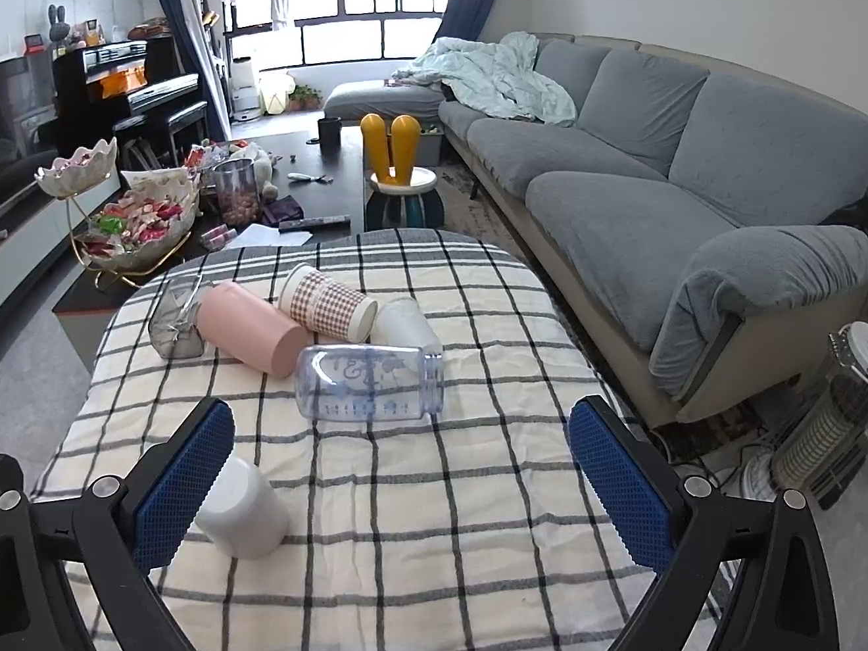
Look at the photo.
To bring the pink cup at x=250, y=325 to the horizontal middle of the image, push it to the right.
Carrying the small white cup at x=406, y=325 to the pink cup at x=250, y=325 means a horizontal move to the left in the frame.
